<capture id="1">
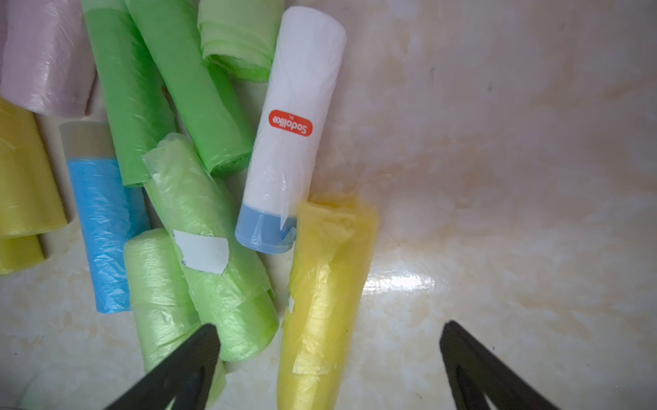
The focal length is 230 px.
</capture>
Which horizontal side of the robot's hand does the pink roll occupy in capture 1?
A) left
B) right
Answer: A) left
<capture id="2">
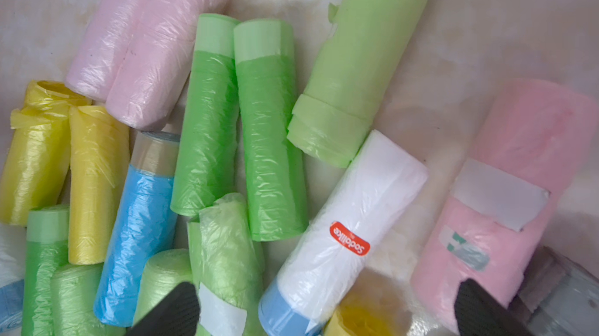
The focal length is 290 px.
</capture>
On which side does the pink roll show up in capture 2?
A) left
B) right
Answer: B) right
